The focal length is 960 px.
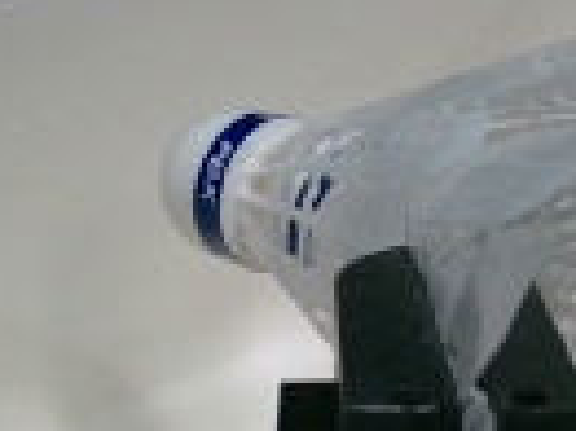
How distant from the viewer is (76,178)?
0.245 metres

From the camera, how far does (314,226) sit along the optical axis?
130mm

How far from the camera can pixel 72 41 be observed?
22.0 centimetres

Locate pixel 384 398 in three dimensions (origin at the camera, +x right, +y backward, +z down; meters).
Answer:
(0.008, -0.078, 0.015)

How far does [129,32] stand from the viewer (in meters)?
0.225

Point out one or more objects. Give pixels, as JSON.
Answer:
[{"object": "white shuttlecock", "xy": [560, 235]}]

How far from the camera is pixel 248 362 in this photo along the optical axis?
30.6 centimetres

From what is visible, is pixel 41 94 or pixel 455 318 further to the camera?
pixel 41 94

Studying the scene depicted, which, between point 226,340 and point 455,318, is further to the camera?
point 226,340

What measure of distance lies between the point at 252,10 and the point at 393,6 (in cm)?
3.9

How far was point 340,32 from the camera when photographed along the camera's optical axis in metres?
0.250

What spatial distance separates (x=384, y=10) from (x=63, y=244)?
0.104 m

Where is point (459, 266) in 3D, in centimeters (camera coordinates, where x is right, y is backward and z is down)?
(2.0, -10.9, 0.6)

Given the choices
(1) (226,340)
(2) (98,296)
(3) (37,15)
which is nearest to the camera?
(3) (37,15)

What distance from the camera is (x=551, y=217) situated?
0.142 m

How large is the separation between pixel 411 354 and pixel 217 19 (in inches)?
6.33

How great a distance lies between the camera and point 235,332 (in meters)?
0.305

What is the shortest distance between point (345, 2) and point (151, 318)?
0.111m
